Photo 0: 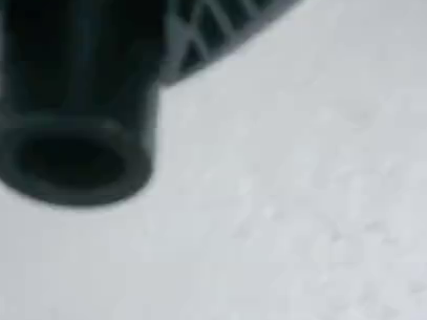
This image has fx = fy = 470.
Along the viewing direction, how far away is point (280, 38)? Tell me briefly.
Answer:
Depth: 23.0 centimetres.
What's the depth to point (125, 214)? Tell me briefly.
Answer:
Estimated at 24.0 centimetres.
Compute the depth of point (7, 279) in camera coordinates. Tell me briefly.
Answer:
Its depth is about 24.1 centimetres.
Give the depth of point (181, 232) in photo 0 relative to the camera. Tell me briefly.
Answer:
It's 24.5 centimetres away.
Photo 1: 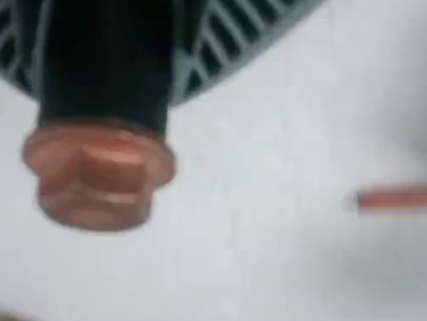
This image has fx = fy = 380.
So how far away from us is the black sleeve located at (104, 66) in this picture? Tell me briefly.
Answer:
About 7.6 centimetres.
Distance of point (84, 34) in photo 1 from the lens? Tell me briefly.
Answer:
Roughly 7.8 centimetres from the viewpoint.
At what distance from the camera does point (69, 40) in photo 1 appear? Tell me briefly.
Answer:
About 7.9 centimetres.
